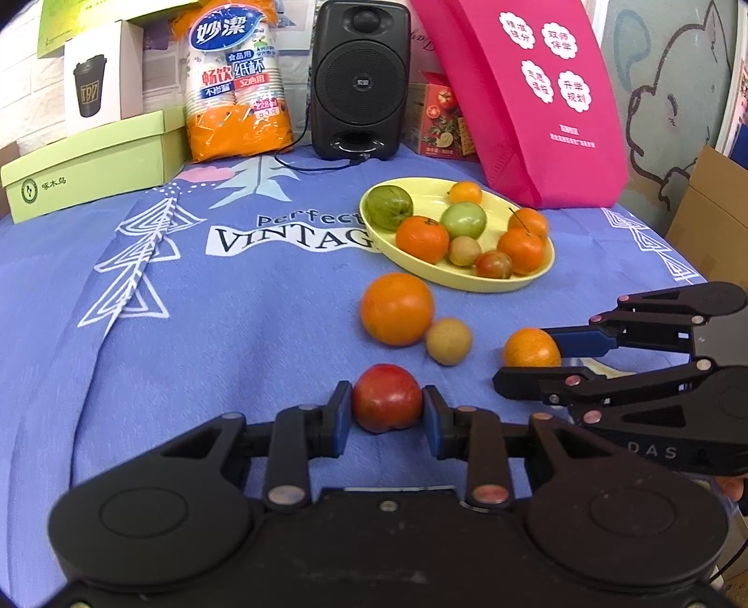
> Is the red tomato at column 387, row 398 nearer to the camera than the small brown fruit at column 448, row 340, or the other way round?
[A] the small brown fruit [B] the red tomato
[B]
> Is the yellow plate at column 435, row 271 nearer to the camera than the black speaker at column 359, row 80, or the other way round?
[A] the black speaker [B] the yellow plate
[B]
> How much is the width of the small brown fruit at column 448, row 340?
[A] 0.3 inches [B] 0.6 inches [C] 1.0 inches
[C]
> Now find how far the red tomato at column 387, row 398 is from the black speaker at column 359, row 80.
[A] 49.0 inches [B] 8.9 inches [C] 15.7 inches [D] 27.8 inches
[C]
